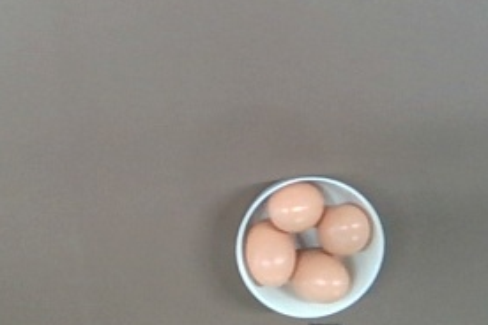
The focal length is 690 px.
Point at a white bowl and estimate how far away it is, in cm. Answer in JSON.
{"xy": [363, 265], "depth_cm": 55.9}
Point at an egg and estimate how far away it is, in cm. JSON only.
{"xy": [269, 248], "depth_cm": 55.1}
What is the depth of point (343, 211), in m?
0.558
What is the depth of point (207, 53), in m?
0.576
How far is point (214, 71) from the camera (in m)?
0.578
